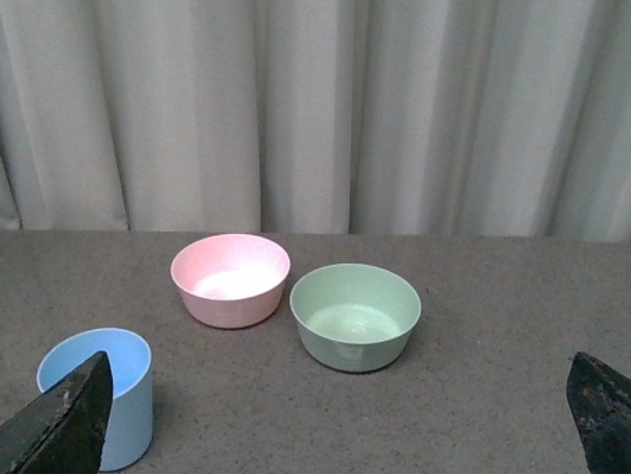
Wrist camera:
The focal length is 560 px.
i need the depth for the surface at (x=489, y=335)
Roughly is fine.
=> The surface at (x=489, y=335) sits about 55 cm away.
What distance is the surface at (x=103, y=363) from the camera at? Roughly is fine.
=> Roughly 9 cm.
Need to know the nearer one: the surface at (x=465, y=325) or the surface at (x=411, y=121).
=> The nearer one is the surface at (x=465, y=325).
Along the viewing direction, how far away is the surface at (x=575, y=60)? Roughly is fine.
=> About 61 cm from the camera.
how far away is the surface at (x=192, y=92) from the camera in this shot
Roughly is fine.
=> 61 cm.
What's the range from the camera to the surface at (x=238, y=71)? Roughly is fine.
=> 61 cm or so.
